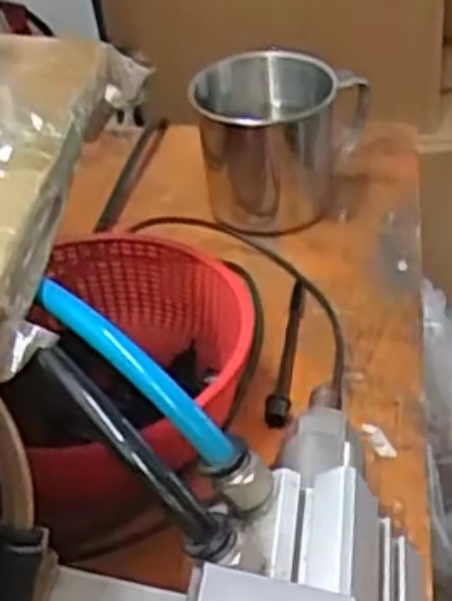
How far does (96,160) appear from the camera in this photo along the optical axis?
0.584 metres

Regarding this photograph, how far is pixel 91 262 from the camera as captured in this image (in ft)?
1.472

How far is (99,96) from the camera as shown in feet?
1.133

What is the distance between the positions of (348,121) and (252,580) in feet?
1.225

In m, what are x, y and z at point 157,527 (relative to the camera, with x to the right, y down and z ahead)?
(-0.026, 0.085, 0.354)

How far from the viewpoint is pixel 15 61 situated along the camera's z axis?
35.2 cm

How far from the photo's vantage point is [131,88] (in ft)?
1.236

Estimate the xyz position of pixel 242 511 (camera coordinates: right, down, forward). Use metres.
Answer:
(0.004, 0.056, 0.249)

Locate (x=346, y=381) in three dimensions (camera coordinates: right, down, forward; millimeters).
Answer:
(54, 36, 422)

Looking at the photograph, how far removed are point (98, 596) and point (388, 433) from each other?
0.157 meters

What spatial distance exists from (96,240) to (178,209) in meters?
0.134

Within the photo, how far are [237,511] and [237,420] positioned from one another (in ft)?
0.500

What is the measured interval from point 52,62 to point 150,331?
0.474ft

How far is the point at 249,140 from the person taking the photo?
0.494 meters

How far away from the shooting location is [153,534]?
1.161 feet

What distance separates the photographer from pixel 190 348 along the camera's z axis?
1.461ft

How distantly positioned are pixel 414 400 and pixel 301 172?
16.4 cm

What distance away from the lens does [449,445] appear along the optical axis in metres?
0.738
